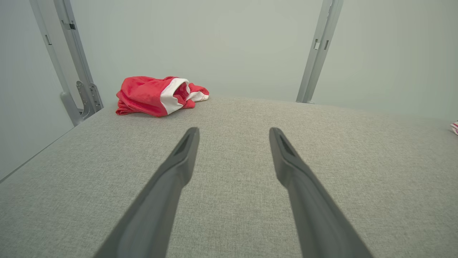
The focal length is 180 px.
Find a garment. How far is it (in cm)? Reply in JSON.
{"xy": [151, 96], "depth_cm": 30.8}
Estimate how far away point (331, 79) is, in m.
0.687
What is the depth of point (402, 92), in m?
0.698
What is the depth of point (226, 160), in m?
0.247
